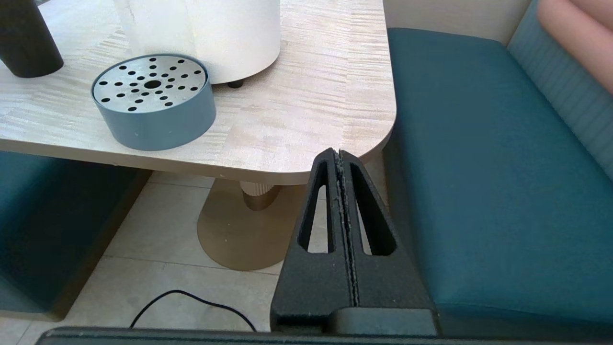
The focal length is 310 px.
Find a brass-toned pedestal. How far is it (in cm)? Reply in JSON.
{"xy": [234, 230], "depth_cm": 111.9}
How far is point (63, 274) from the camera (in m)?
0.839
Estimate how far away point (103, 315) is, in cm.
90.2
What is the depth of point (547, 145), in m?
0.840
